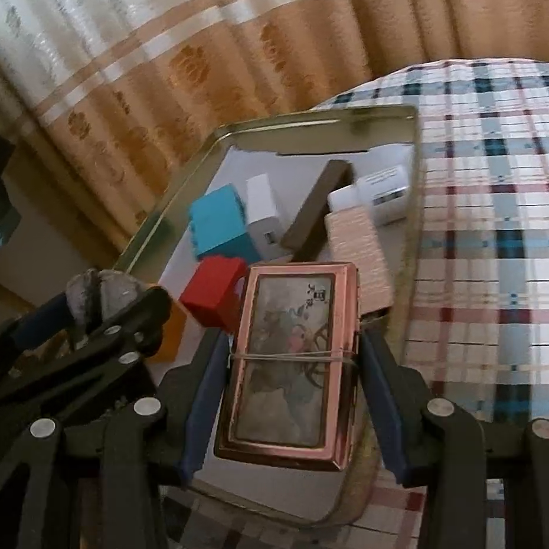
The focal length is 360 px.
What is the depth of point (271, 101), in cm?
54.3
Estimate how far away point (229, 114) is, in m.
0.669
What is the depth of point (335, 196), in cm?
24.2
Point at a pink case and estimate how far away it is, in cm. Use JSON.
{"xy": [290, 361], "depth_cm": 11.1}
